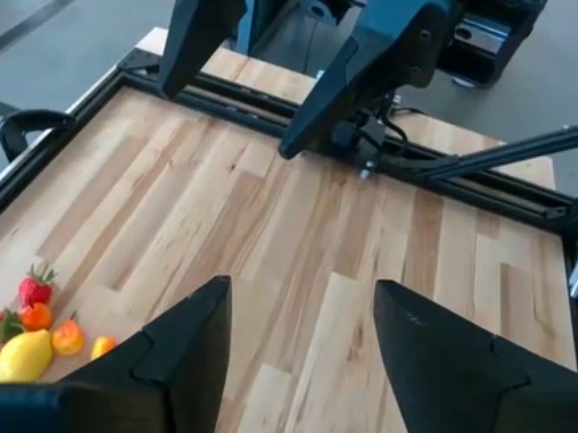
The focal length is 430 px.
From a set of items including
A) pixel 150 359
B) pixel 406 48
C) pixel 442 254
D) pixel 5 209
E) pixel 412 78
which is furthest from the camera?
pixel 442 254

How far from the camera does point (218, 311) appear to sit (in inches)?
3.35

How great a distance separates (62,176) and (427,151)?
1.771 feet

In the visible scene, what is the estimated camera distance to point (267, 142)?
0.673m

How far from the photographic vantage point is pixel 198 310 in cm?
8.3

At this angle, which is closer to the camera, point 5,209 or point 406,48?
point 406,48

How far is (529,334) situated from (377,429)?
0.246m

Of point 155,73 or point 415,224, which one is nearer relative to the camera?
point 415,224

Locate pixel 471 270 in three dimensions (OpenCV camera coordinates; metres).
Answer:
(0.246, 0.074, 0.592)

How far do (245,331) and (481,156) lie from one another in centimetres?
40.3

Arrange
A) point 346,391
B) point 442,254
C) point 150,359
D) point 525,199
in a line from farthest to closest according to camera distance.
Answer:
1. point 525,199
2. point 442,254
3. point 346,391
4. point 150,359

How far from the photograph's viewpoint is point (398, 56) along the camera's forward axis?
0.179 metres

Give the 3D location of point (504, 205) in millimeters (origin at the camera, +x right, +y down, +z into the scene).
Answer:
(321, -15, 660)

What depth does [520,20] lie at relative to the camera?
16.4cm

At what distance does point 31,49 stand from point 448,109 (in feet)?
7.033

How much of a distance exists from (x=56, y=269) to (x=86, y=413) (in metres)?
0.508

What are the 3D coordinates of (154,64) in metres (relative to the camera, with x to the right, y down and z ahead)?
(-0.224, -0.253, 0.705)

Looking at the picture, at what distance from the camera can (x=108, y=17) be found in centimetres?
234.2

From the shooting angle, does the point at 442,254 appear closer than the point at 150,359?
No

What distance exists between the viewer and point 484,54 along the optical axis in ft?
0.626

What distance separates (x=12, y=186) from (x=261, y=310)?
35.1 cm

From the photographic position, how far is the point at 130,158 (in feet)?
1.963

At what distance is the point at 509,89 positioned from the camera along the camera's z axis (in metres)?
2.566
